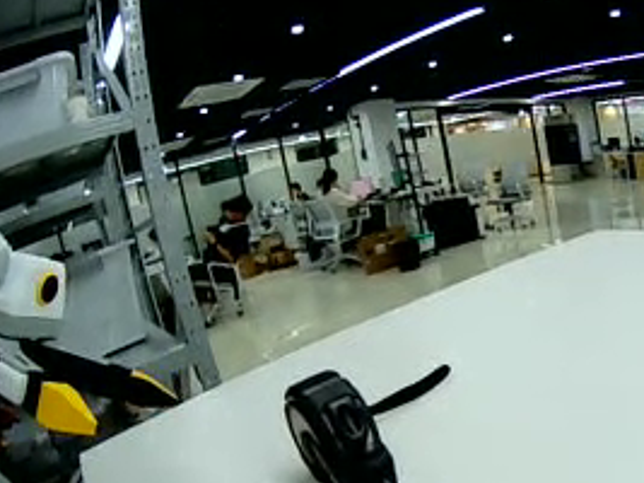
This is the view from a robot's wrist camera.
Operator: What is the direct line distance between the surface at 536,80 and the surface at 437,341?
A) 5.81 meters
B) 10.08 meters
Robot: A
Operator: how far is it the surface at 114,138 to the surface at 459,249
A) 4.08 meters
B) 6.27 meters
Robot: A
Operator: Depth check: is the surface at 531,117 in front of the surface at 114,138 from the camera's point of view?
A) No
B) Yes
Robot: A
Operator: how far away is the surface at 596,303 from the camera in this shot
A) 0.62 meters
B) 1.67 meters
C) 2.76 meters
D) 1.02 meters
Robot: A
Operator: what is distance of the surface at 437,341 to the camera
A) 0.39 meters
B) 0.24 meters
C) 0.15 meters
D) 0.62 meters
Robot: D
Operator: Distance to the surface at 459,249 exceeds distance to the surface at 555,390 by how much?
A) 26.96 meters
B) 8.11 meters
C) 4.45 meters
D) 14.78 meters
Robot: C
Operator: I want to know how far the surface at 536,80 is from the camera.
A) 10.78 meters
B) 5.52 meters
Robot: B
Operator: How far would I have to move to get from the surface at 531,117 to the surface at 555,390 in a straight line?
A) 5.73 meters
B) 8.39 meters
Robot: A
